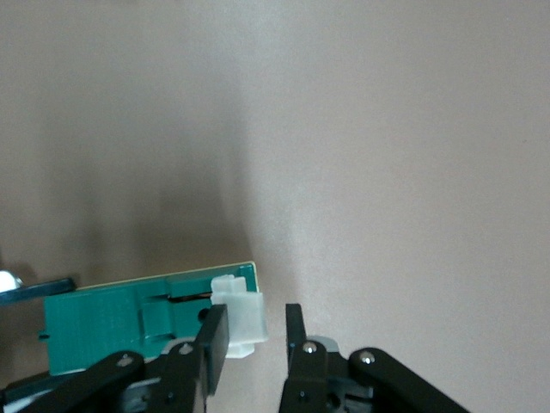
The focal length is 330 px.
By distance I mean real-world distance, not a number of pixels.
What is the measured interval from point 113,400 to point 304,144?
0.184 m

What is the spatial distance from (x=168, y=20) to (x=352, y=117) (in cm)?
14.6

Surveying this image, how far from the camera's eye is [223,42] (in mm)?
234

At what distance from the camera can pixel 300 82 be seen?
0.238 metres

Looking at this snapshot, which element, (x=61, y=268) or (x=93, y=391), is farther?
(x=61, y=268)

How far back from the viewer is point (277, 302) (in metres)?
0.226

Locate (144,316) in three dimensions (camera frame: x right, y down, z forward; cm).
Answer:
(-7.4, 6.1, 18.6)

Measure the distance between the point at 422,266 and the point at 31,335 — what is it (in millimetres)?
264

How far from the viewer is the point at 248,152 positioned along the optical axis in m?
0.230

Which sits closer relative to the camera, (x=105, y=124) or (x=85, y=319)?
(x=85, y=319)

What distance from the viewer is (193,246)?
0.727 feet

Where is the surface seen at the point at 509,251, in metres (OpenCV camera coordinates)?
(0.174, 0.033, 0.247)

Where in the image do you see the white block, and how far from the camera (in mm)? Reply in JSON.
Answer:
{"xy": [238, 320], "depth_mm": 163}

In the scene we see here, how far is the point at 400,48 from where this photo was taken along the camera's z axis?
0.815 ft

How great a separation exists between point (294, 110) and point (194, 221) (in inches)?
4.10

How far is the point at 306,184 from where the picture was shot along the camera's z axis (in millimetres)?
233

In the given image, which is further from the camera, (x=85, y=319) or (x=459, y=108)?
(x=459, y=108)

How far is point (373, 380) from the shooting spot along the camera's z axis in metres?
0.100
